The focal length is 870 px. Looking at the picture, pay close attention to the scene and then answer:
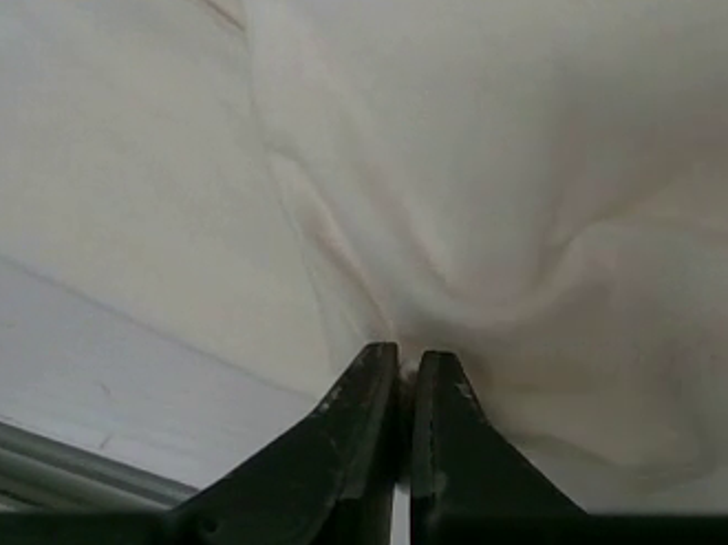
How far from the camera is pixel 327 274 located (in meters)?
0.194

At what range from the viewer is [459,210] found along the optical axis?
0.563ft

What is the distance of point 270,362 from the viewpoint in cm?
21.7

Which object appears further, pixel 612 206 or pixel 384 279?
pixel 384 279

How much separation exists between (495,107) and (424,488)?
0.304 feet

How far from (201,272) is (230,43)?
0.058m

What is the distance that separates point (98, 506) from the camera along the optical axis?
27.0cm

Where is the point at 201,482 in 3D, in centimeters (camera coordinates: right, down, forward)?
(-4.5, 5.9, 24.8)

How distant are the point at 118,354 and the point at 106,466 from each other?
0.043m

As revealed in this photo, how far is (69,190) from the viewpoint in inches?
8.61

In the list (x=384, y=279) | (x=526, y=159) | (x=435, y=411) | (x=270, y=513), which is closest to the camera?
(x=270, y=513)

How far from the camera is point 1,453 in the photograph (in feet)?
0.918

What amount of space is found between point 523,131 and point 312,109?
0.147 ft

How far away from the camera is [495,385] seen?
17.8 centimetres

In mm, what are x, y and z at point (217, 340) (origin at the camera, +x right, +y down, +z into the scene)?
(-36, 17, 221)

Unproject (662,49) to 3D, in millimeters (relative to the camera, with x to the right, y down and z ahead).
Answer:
(51, -38, 144)

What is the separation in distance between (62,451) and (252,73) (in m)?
0.143

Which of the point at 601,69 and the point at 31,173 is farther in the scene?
the point at 31,173

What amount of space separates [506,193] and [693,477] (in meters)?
0.071

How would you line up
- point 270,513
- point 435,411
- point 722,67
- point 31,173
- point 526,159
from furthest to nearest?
point 31,173
point 526,159
point 722,67
point 435,411
point 270,513

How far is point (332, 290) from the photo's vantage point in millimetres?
196

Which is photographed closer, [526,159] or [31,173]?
[526,159]

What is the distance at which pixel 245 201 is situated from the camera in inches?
7.83
